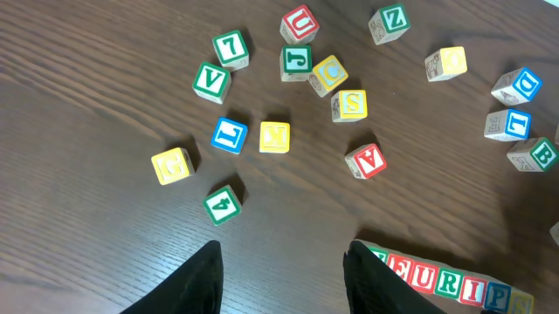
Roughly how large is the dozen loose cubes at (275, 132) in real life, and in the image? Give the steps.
Real size ≈ 3.2 cm
Edge pixels: (275, 121), (275, 153)
Size in the image = 153 - 121 = 32 px
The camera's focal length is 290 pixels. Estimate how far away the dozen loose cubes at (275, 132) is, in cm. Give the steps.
Distance from the camera = focal length * real size / size in the image = 290 * 3.2 / 32 = 29.0 cm
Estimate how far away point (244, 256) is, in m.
0.315
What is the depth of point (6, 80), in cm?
29.5
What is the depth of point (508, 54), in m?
0.359
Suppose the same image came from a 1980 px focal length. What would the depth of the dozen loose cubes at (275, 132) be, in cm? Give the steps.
Distance from the camera = focal length * real size / size in the image = 1980 * 3.2 / 32 = 198.0 cm
